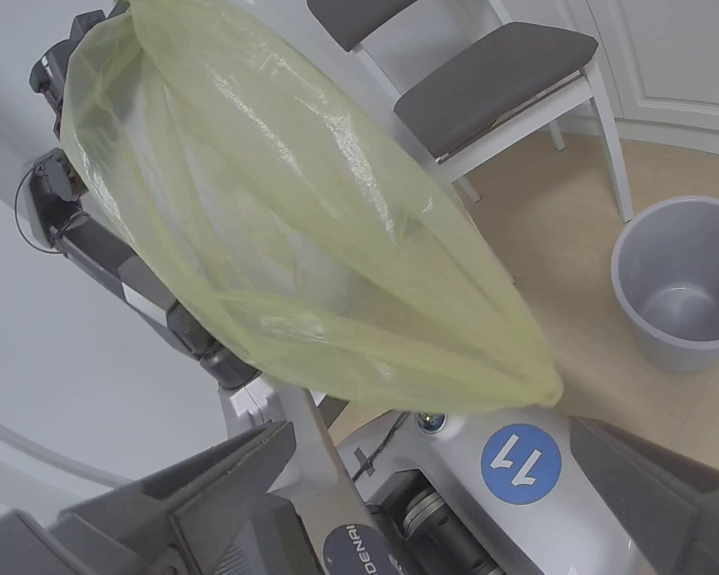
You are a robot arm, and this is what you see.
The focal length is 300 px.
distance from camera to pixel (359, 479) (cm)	46.8
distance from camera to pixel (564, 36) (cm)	31.4
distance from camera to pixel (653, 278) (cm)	38.1
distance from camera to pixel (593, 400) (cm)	43.7
